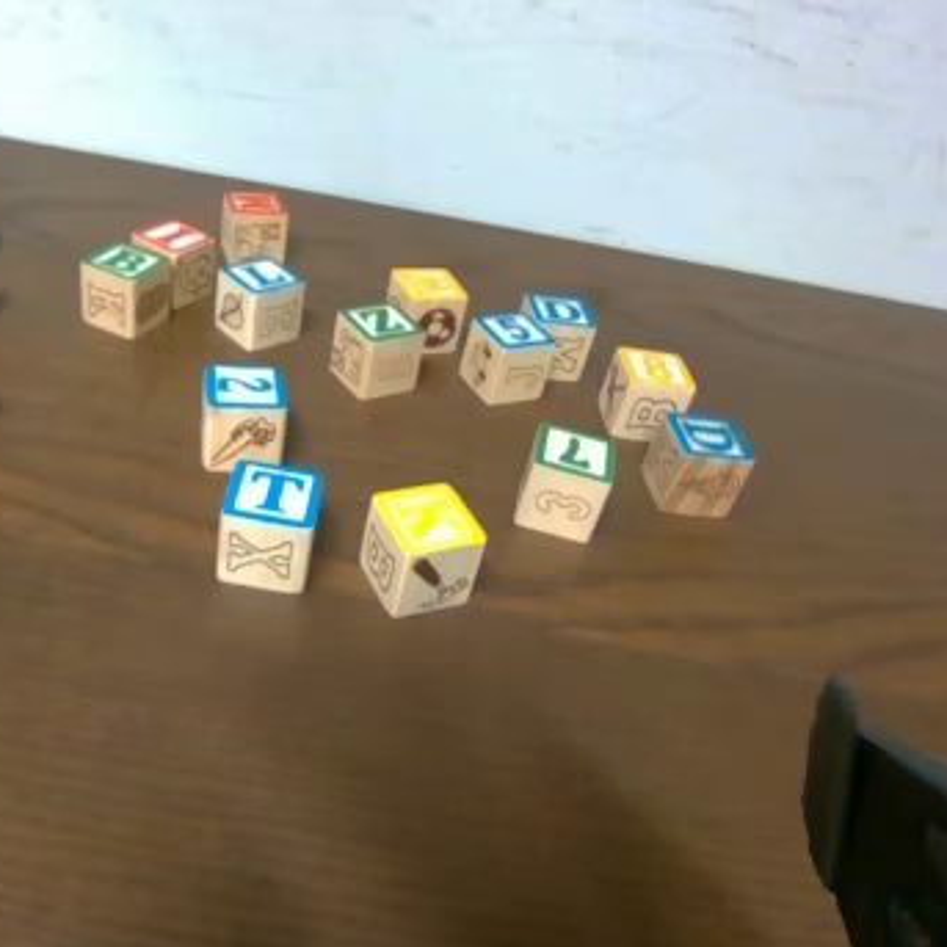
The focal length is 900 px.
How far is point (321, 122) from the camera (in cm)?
54.8
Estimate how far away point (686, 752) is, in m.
0.270
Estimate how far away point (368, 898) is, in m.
0.222
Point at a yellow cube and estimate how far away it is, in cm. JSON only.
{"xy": [421, 537], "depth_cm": 28.4}
